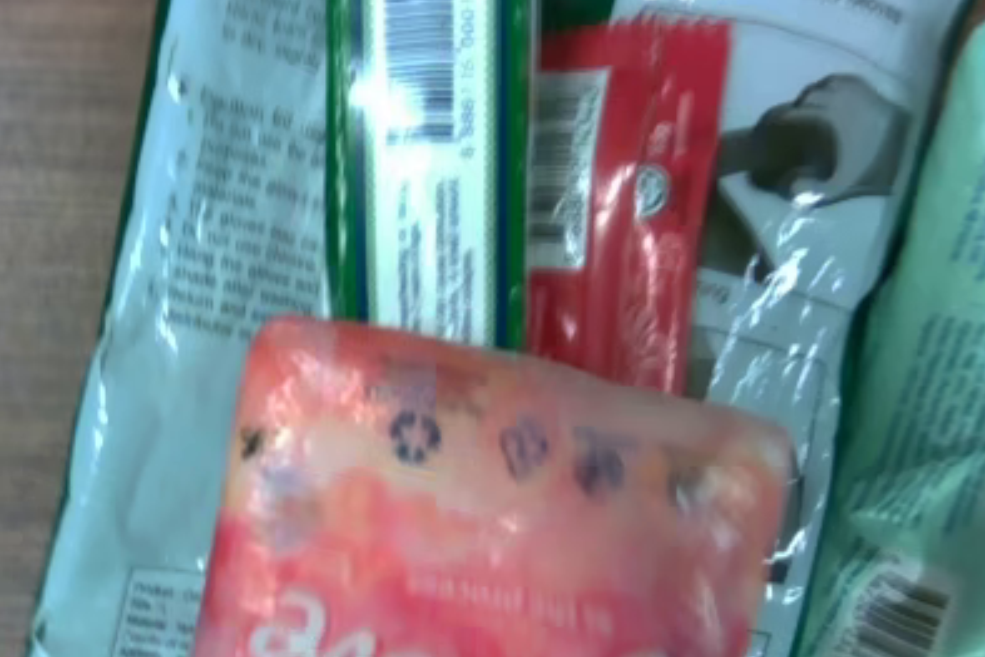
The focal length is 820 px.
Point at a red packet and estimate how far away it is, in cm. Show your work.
Location: (632, 73)
Opposite edges: (531, 186), (703, 208)
Size in the image = sqrt((703 - 531)**2 + (208 - 186)**2) = 173 px
True size ~ 2.7 cm
Depth = focal length * true size / size in the image = 820 * 2.7 / 173 = 12.8 cm
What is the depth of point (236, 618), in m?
0.071
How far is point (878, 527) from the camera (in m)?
0.141
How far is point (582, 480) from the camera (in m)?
0.072
